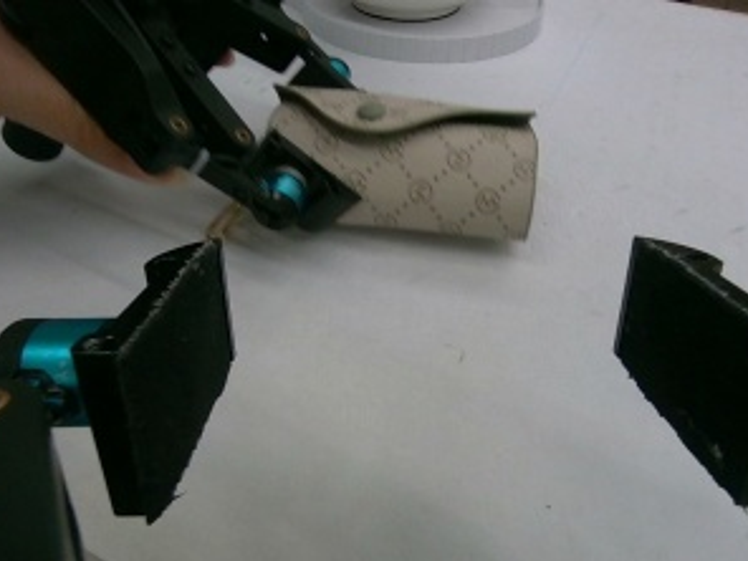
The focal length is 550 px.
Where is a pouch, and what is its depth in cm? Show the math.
Position in the image: (435, 160)
Endpoints: (303, 151), (533, 180)
Size in the image = sqrt((533 - 303)^2 + (180 - 151)^2) = 232 px
Physical size ≈ 8.7 cm
Distance from the camera = focal length * physical size / size in the image = 550 * 8.7 / 232 = 20.6 cm
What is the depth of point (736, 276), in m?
0.208
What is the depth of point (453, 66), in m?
0.333
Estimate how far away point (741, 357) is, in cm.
7.9
